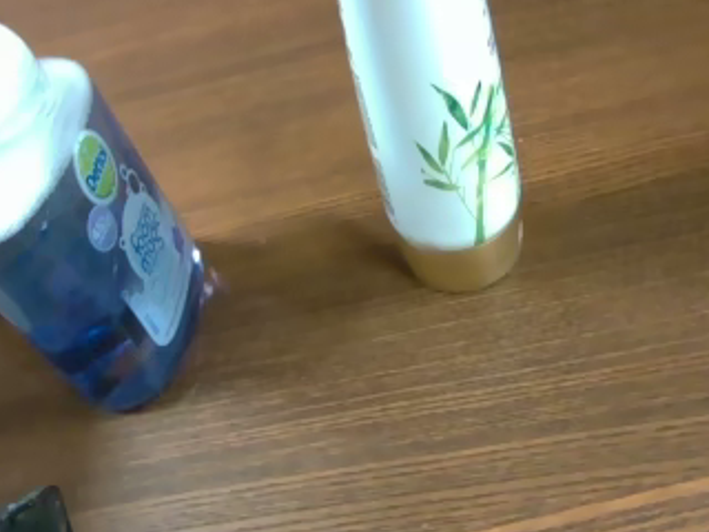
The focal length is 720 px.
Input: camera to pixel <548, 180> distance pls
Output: Roughly 11.6 in.
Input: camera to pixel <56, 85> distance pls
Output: Roughly 8.7 in.
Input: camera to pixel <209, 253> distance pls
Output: Roughly 12.5 in.
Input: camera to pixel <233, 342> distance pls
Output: Roughly 11.1 in.
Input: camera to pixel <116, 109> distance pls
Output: Roughly 16.1 in.
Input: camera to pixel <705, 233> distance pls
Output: Roughly 10.1 in.
